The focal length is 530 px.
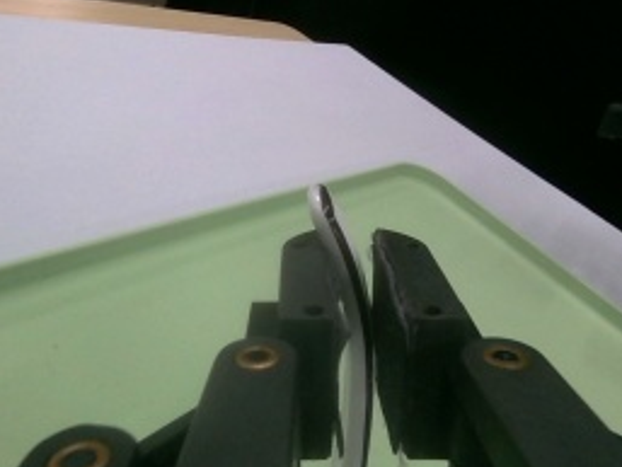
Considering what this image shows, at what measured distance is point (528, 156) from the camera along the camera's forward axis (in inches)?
46.85

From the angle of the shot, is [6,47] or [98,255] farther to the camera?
[6,47]

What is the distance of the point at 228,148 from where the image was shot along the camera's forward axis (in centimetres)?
33.9

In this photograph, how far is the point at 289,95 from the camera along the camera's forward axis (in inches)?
17.92

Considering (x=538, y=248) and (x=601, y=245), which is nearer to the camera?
(x=538, y=248)

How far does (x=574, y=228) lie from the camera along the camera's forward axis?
1.629 feet

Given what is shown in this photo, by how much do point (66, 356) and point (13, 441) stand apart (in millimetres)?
33

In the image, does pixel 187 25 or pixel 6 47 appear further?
pixel 187 25

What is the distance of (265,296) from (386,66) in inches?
48.02

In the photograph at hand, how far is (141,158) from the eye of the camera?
291 mm

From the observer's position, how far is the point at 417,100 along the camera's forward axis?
0.613 metres

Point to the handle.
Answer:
(354, 315)

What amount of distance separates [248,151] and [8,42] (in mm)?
164

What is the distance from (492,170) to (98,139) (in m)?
0.386

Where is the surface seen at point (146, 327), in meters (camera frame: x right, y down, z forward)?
(-0.063, 0.036, 0.200)

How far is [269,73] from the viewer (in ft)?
1.569

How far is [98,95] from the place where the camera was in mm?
323

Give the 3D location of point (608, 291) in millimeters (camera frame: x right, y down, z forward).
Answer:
(236, 46, 419)
